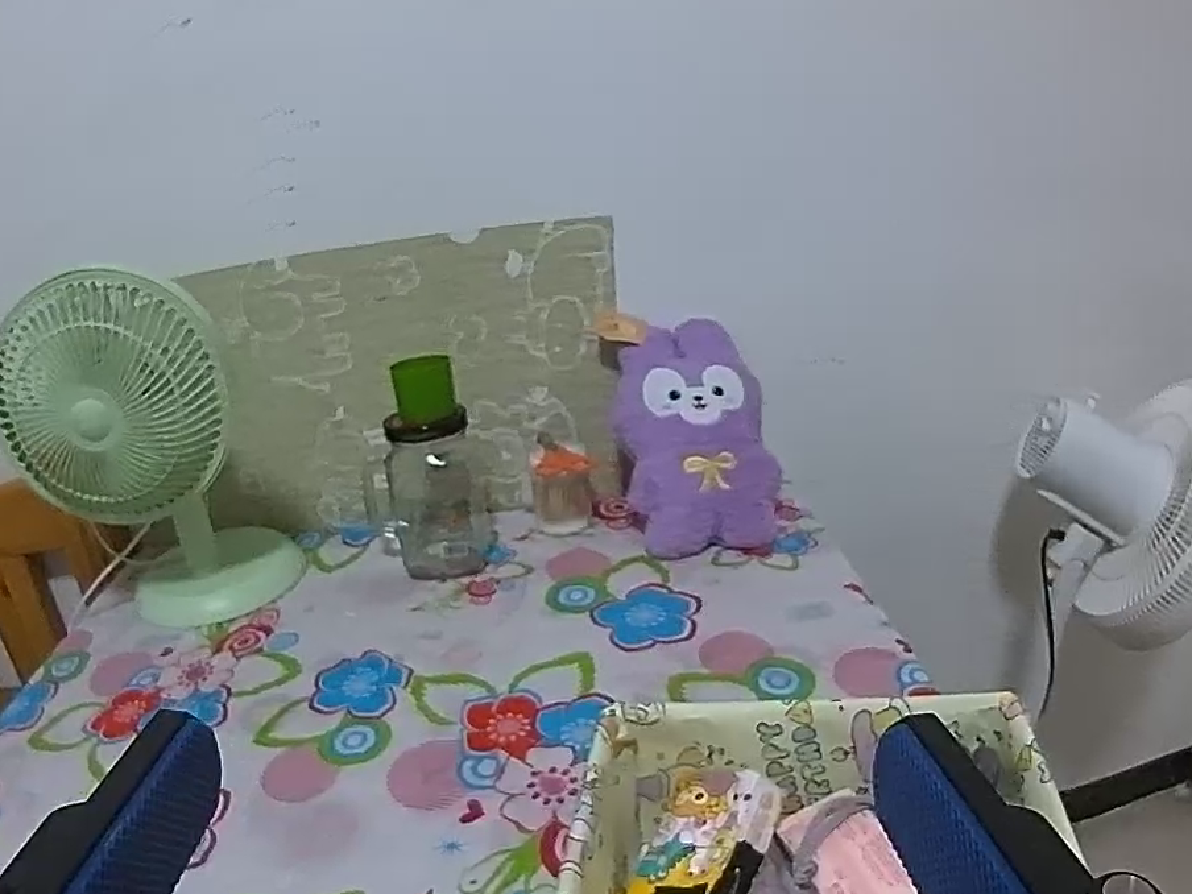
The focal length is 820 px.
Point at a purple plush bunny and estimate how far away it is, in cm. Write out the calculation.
Position in the image: (686, 412)
Edges: (631, 454), (759, 425)
Size in pixels = √((759 − 631)² + (454 − 425)²) = 131 px
True size ≈ 11.7 cm
Depth = focal length × true size / size in pixels = 820 × 11.7 / 131 = 73.2 cm
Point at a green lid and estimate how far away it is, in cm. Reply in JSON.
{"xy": [422, 381], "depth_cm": 65.3}
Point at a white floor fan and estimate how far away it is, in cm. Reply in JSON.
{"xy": [1162, 495], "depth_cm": 63.0}
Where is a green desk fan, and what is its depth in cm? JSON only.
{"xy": [107, 393], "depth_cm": 54.3}
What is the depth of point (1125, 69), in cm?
65.8
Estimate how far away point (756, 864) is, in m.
0.293
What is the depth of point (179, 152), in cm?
68.7
